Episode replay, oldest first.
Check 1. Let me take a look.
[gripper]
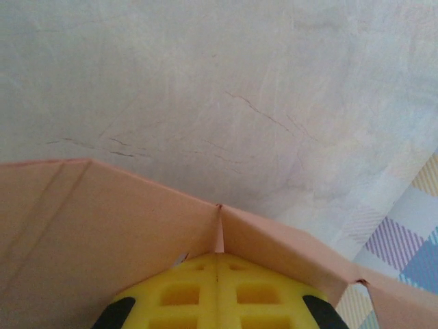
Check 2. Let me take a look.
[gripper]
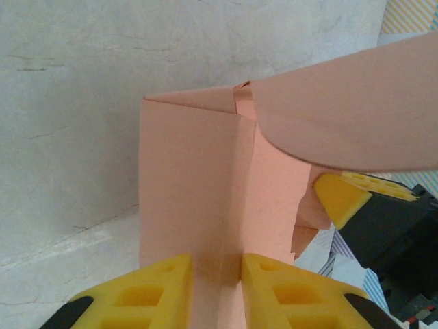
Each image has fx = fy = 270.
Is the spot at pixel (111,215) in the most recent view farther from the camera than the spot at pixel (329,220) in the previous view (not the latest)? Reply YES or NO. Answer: NO
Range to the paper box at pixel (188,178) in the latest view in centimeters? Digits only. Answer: 9.0
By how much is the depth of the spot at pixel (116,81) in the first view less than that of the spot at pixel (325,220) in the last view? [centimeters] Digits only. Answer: 12.6
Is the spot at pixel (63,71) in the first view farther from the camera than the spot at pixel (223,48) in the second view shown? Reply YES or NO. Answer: NO
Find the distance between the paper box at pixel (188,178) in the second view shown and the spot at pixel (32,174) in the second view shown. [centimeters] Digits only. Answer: 7.6
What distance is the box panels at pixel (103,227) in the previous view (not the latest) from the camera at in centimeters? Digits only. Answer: 6.1
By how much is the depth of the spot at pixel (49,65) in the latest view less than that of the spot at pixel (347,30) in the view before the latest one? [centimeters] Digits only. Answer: 4.9
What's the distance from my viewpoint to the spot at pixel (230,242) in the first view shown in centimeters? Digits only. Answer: 8.9
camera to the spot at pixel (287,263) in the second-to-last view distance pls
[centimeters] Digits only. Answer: 7.3
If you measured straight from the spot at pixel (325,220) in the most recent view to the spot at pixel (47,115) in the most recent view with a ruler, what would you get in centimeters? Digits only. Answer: 20.3
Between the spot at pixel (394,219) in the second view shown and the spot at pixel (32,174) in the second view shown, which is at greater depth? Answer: spot at pixel (394,219) in the second view shown
